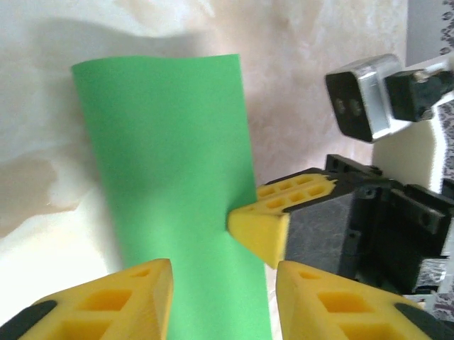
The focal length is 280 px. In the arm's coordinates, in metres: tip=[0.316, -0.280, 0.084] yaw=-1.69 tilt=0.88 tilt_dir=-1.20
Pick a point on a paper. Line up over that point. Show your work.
Paper: at (171, 178)
Where the gripper would land: (140, 239)
Offset right in the picture ≈ 0.013 m
Offset up in the picture ≈ 0.029 m
Picture right, in the arm's axes = (cos(yaw), sin(yaw)) = (cos(-1.69), sin(-1.69)) = (-0.119, -0.993)
Picture up, in the arm's axes = (-sin(yaw), cos(yaw)) = (0.993, -0.119)
Move = offset right × picture right + offset up × picture up = 0.013 × (-0.119, -0.993) + 0.029 × (0.993, -0.119) = (0.027, -0.016) m
New position = tip + move = (0.316, -0.280) + (0.027, -0.016) = (0.343, -0.296) m
Length of the move = √(0.027² + (-0.016)²) = 0.031 m
Lined up before moving (within 0.02 m)? 0.031 ≥ 0.02, so no
